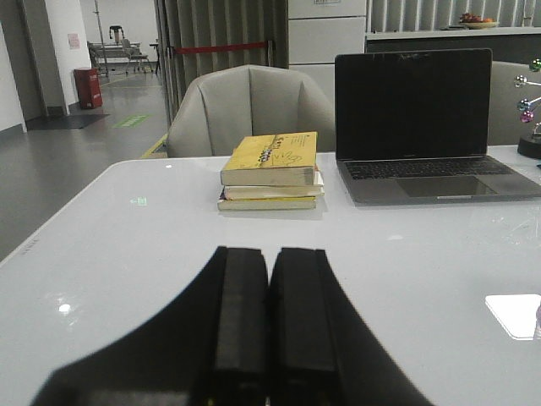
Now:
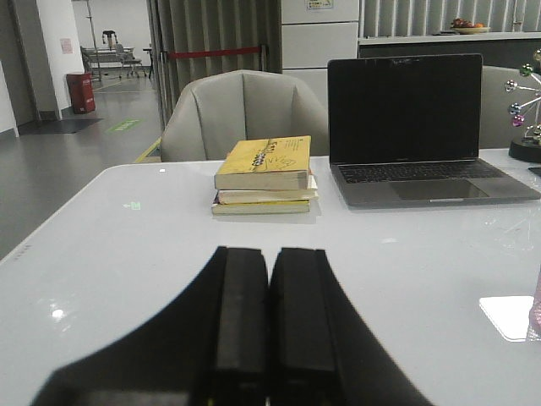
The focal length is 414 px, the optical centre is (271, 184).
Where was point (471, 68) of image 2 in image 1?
[480, 64]
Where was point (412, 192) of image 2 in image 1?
[419, 189]
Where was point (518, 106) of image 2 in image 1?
[528, 102]
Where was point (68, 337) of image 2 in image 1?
[75, 332]
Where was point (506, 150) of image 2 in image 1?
[515, 146]
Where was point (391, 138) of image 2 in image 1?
[398, 134]
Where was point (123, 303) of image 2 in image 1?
[130, 298]
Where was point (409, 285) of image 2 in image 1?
[415, 282]
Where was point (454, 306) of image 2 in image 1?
[461, 304]
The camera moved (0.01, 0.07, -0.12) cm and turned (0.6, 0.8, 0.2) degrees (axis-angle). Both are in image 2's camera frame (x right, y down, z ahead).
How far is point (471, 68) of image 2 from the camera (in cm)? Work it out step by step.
Match in image 1: (480, 64)
Lens distortion: small
Corrected for the turn = (480, 64) rotated by (-0.6, -0.8, -0.2) degrees = (472, 69)
Shift in x = 472 − 471 = 1 px, too small to triangulate
Depth ≈ 80.9 cm
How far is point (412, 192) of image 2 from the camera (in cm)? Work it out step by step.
Match in image 1: (419, 189)
Lens distortion: small
Corrected for the turn = (419, 189) rotated by (-0.6, -0.8, -0.2) degrees = (413, 193)
Shift in x = 413 − 412 = 1 px, too small to triangulate
Depth ≈ 68.4 cm
